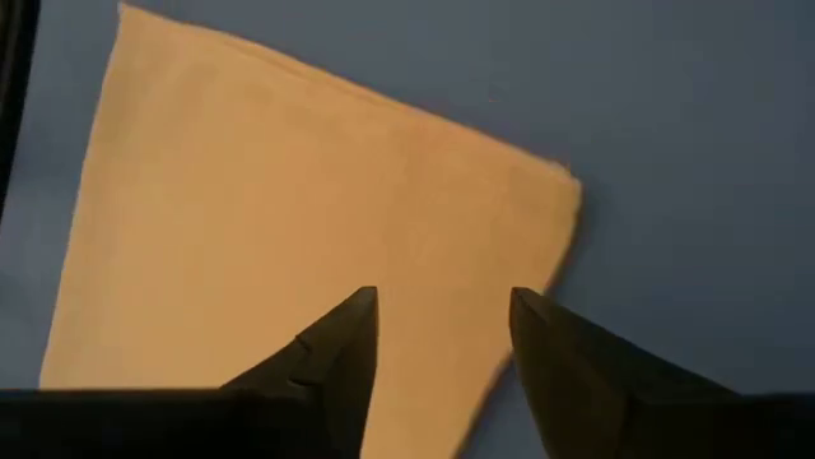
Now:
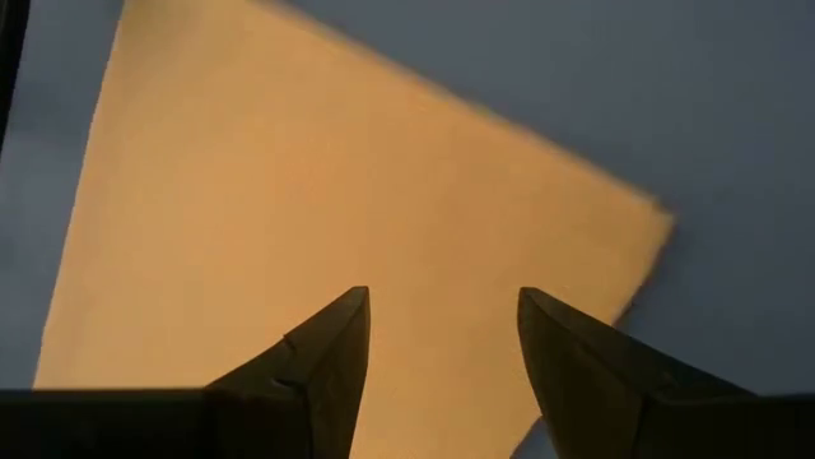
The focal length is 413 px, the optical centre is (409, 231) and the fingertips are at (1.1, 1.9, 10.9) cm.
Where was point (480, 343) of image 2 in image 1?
[437, 332]
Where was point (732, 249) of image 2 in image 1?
[638, 206]
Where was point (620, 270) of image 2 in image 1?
[546, 243]
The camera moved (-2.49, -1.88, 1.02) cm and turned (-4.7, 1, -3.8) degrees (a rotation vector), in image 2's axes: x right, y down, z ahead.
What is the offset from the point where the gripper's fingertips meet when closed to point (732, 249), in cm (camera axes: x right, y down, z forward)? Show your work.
Match in image 1: (638, 206)
Lens distortion: small
Without the rotation = (638, 206) rotated by (4.7, -1, 3.8) degrees = (632, 187)
Shift in x = 632 − 732 = -100 px
Pixels from centre = 632 − 409 = 223 px
Depth = (focal length × move right − pixels from centre × move ahead) / shift = (413 × (-2.49) − 223 × 1.02) / (-100) = (-1028.37 − 227.46) / (-100) = -1255.83 / (-100) = 12.6 cm
Right of the camera ≈ 10.0 cm
Down from the camera ≈ 0.5 cm
Offset = (right, down, depth) − fingertips = (10.0, 0.5, 12.6) − (1.1, 1.9, 10.9) = (8.9, -1.4, 1.7) cm
Would the fingertips close on that exact spot? no
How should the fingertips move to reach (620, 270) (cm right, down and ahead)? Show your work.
Match in image 1: (546, 243)
Lens distortion: small
Without the rotation = (546, 243) rotated by (4.7, -1, 3.8) degrees = (538, 218)
Shift in x = 538 − 620 = -82 px
Pixels from centre = 538 − 409 = 129 px
Depth = (focal length × move right − pixels from centre × move ahead) / shift = (413 × (-2.49) − 129 × 1.02) / (-82) = (-1028.37 − 131.58) / (-82) = -1159.95 / (-82) = 14.1 cm
Right of the camera = (x − centre x) × depth / focal length = (620 − 409) × 14.1 / 413 = 7.2 cm
Down from the camera = (y − centre y) × depth / focal length = (270 − 231) × 14.1 / 413 = 1.3 cm
Offset = (right, down, depth) − fingertips = (7.2, 1.3, 14.1) − (1.1, 1.9, 10.9) = (6.1, -0.6, 3.2) cm
Would the fingertips close on that exact spot? no
